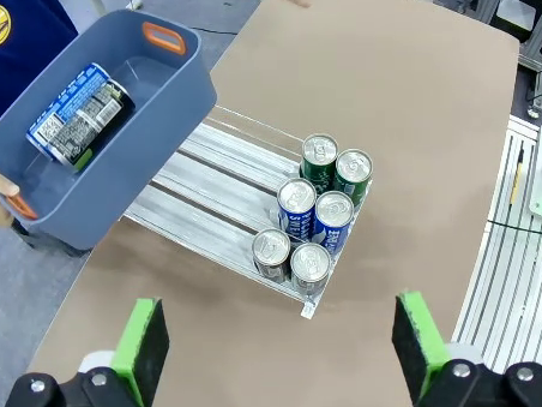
1. Suppose a gap were cut just big enough for the blue-grey bin at pixel (144, 51) to drop through. Could the blue can at pixel (296, 196) be dropped through it?
yes
2. Of the two upright gridlines in a rule-of-thirds overlay, which one, right or left, is more distant from the dark can at pixel (353, 165)?
left
3. At the same range, which of the blue can at pixel (296, 196) or the blue-grey bin at pixel (144, 51) would return fewer points to a depth camera?
the blue can
